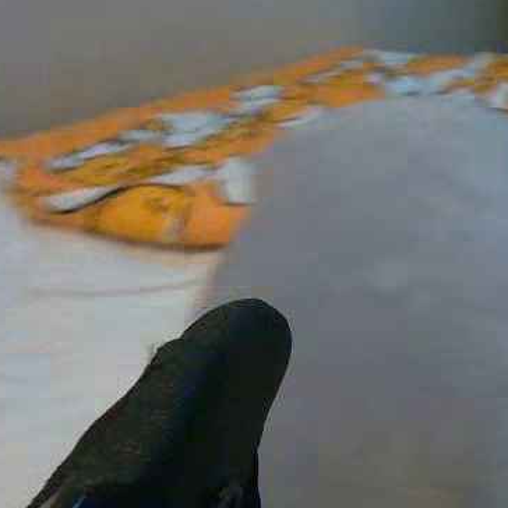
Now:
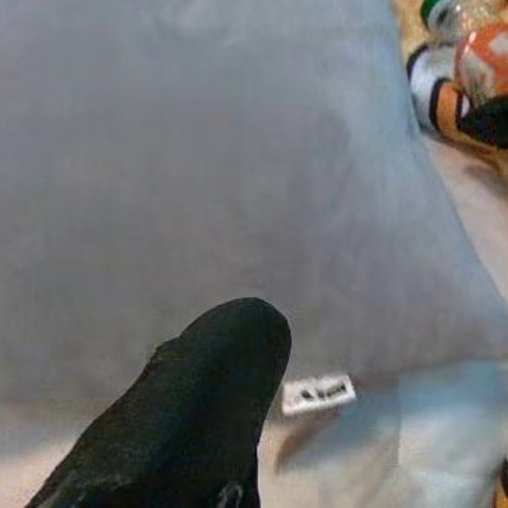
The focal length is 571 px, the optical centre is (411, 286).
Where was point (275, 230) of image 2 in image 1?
[456, 468]
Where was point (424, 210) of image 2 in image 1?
out of view
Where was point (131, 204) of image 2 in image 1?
[327, 440]
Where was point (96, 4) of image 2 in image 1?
[307, 260]
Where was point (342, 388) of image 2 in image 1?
out of view
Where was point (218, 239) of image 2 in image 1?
[403, 476]
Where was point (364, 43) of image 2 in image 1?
out of view
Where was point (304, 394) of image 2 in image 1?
out of view
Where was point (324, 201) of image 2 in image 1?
[502, 438]
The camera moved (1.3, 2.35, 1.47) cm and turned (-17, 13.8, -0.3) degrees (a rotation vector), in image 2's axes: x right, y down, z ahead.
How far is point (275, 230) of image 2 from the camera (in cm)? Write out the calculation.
Match in image 1: (456, 468)
Lens distortion: small
With the camera's turn undone = (456, 468) rotated by (17, -13.8, 0.3) degrees = (317, 293)
Shift in y = 293 - 230 = 63 px
Pixels from centre = 293 - 286 = 7 px
Depth = (focal length · move down - pixels from centre · move ahead) / shift = (571 · 2.35 - 7 · 1.47) / 63 = (1341.85 - 10.29) / 63 = 1331.56 / 63 = 21.1 cm
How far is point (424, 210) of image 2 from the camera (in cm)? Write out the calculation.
Match in image 1: out of view, so can't triangulate
Depth ≈ 24.2 cm
